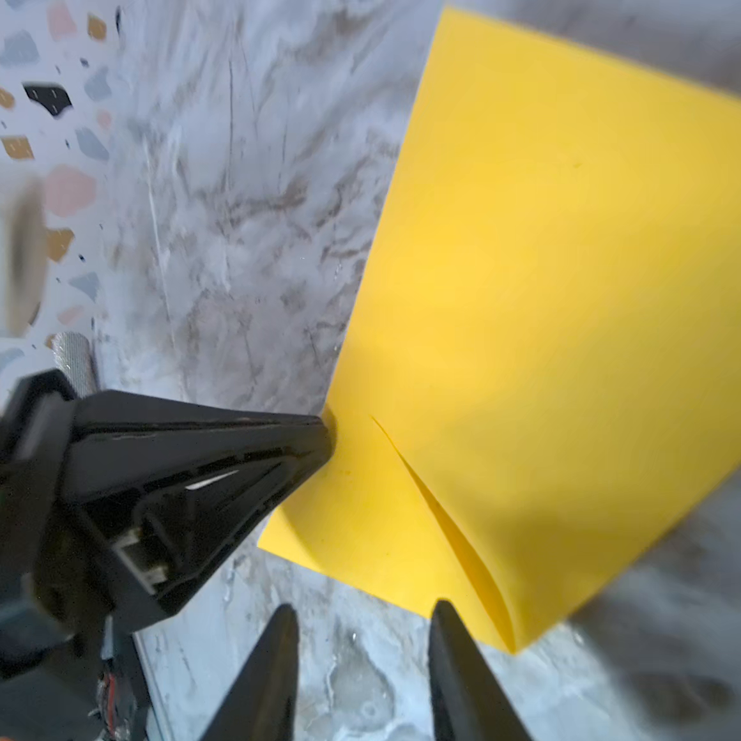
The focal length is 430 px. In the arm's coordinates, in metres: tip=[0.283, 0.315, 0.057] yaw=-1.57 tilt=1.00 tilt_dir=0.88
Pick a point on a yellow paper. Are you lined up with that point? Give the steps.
Yellow paper: pixel (648, 253)
Where the gripper would land if it went straight down: (454, 588)
Gap right in the picture ~ 0.052 m
Gap up in the picture ~ 0.070 m
Picture right, in the arm's axes = (cos(yaw), sin(yaw)) = (cos(-1.57), sin(-1.57)) = (0.001, -1.000)
Picture up, in the arm's axes = (-sin(yaw), cos(yaw)) = (1.000, 0.001)
Move = gap right * picture right + gap up * picture up = 0.052 * (0.001, -1.000) + 0.070 * (1.000, 0.001) = (0.070, -0.052) m
Goal = tip + move = (0.283, 0.315) + (0.070, -0.052) = (0.353, 0.263) m
Length of the move = sqrt(0.070**2 + (-0.052)**2) = 0.087 m
Lined up (within 0.02 m)? 0.087 >= 0.02, so no
